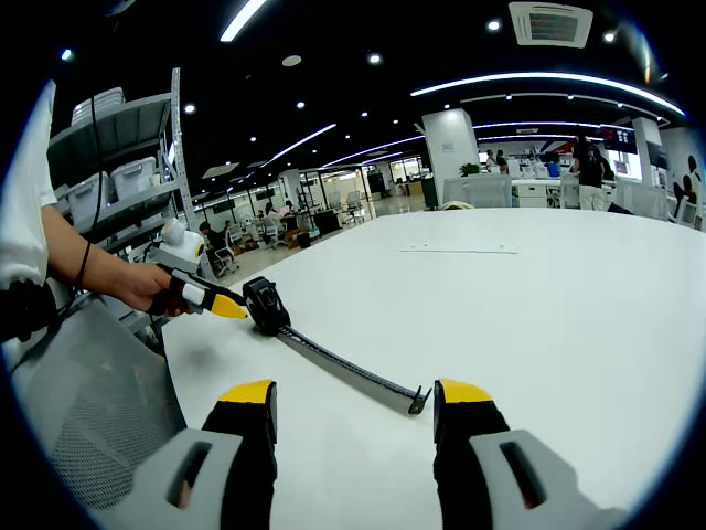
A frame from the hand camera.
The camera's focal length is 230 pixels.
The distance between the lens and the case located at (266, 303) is 33.8 centimeters.
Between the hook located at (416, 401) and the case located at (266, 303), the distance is 26.2 centimeters.
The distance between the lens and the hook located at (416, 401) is 16.2 centimeters.
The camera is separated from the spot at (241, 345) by 33.5 centimeters.
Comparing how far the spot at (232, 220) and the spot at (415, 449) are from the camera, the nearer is the spot at (415, 449).
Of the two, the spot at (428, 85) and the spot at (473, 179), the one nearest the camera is the spot at (473, 179).
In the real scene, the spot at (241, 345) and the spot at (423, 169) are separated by 578.6 centimeters, point to point.
